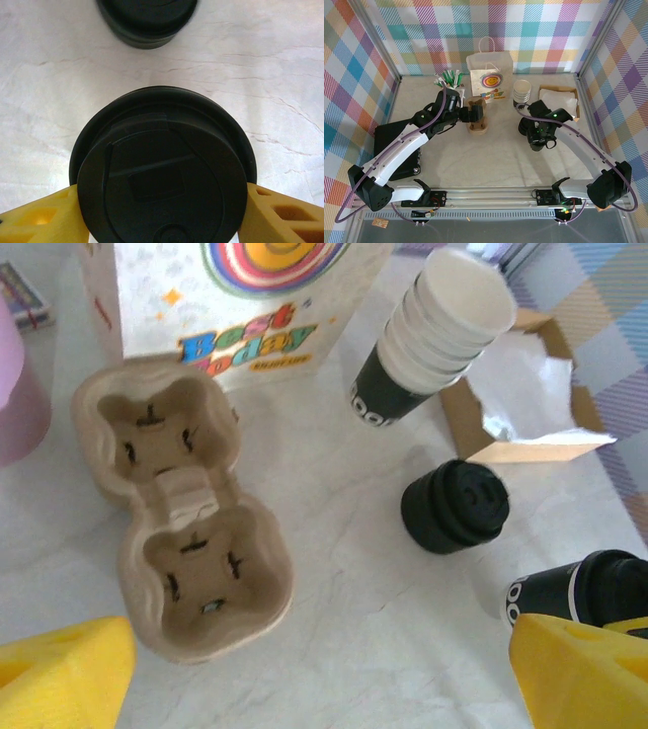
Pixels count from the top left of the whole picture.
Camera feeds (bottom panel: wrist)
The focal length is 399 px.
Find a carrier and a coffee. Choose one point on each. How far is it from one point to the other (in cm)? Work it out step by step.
Carrier: at (193, 497), depth ≈ 27.6 cm
Coffee: at (572, 592), depth ≈ 30.1 cm
Gap in the image plane ≈ 29.0 cm
Depth gap = 30.1 − 27.6 = 2.5 cm
Straight-line distance = √(gap in the image plane² + depth gap²) = √(29.0² + 2.5²) = 29.1 cm
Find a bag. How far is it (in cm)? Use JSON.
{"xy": [244, 304], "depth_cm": 29.8}
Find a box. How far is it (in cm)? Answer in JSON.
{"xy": [526, 406], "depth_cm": 53.0}
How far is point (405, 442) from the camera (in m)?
0.471
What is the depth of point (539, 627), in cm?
8.2
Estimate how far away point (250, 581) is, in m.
0.302
